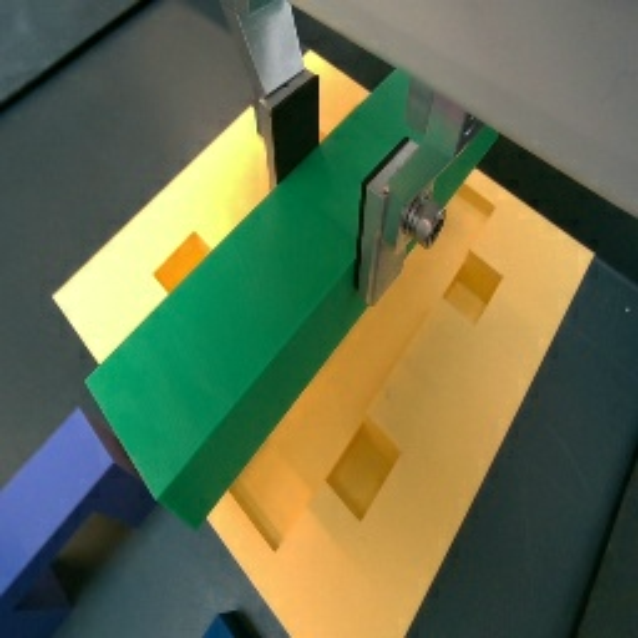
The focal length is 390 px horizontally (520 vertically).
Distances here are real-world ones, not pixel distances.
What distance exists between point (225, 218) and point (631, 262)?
29.0 cm

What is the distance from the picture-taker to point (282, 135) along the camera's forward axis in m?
0.134

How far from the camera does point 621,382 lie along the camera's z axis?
25.9 centimetres

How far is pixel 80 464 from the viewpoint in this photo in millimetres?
179

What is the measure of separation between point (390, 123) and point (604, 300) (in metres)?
0.229

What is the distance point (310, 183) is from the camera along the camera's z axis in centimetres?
14.1

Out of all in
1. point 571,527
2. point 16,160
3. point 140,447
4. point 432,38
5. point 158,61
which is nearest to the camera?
point 432,38

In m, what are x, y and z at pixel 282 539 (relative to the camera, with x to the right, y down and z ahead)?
(-0.014, 0.081, 0.189)

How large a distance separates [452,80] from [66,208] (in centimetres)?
34.6

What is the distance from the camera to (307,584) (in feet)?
0.559

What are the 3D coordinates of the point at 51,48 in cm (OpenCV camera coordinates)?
(-25.6, -19.9, 37.9)

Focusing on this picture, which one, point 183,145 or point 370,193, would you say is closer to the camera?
point 370,193

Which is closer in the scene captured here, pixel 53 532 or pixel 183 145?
pixel 53 532

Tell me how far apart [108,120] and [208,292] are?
0.312 meters

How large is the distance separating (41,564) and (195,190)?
174 millimetres

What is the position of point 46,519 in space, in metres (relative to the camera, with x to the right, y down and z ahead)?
(-0.118, 0.067, 0.170)

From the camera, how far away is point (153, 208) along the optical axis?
251 millimetres

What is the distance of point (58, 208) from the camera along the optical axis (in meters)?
0.321

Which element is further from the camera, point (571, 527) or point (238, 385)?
point (571, 527)

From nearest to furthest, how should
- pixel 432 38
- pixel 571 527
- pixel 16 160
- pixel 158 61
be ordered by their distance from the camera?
pixel 432 38, pixel 571 527, pixel 16 160, pixel 158 61

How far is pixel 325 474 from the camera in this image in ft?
0.654

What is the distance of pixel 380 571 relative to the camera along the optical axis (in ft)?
0.563

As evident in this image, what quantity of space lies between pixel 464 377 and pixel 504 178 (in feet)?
0.573
